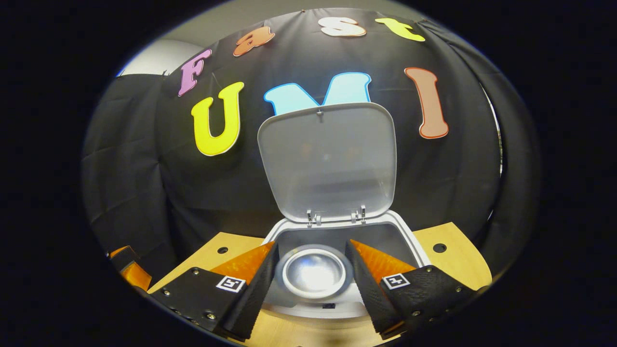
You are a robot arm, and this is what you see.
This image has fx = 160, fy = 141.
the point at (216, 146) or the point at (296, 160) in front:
the point at (296, 160)
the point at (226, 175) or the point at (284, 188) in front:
the point at (284, 188)
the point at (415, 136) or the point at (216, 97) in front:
the point at (415, 136)
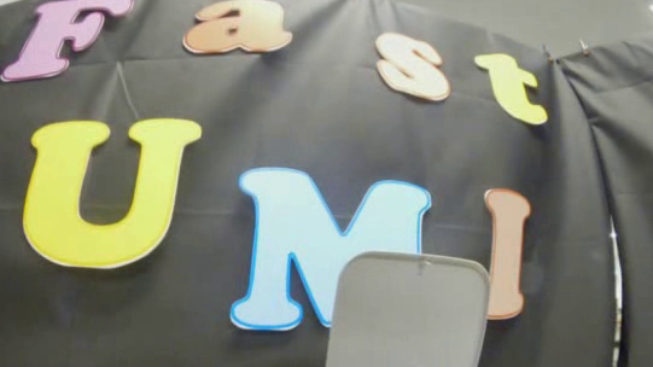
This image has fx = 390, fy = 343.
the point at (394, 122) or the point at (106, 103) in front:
the point at (106, 103)
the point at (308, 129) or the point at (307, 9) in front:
the point at (308, 129)
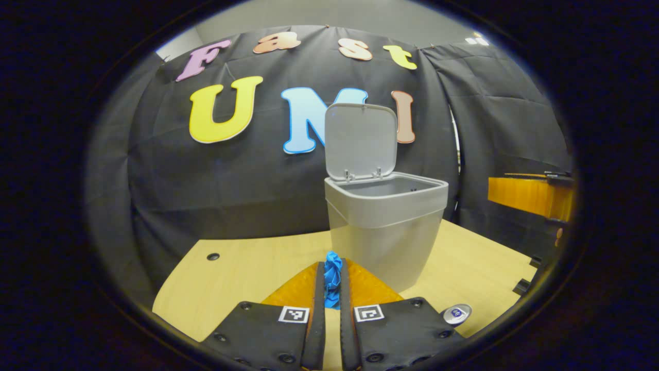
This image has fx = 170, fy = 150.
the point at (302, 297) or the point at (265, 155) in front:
the point at (302, 297)
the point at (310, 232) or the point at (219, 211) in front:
the point at (219, 211)
